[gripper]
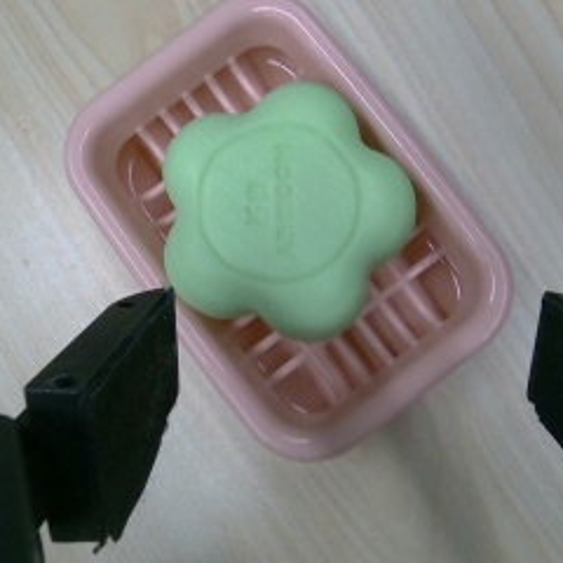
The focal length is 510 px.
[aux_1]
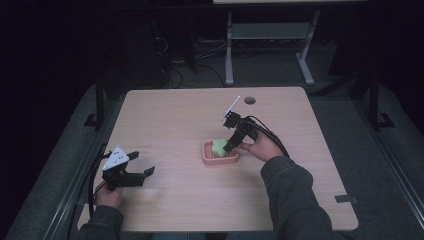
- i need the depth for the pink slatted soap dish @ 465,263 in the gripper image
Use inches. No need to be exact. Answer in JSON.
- {"result_in": 6}
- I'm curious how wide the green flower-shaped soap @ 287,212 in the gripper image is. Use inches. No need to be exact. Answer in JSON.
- {"result_in": 2}
